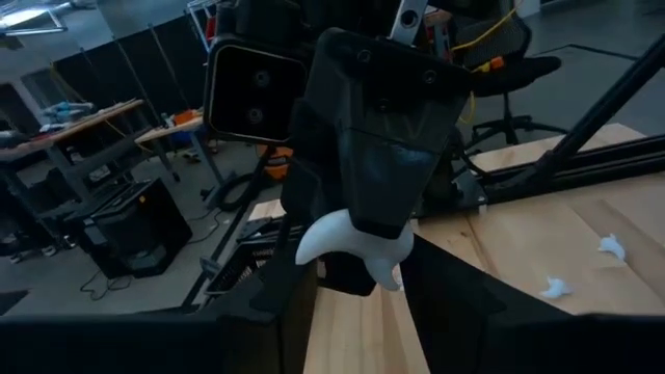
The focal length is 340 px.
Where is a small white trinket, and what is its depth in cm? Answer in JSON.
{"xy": [353, 246], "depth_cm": 8.5}
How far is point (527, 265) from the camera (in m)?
0.409
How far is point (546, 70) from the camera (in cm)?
209.9
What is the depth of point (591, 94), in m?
2.730
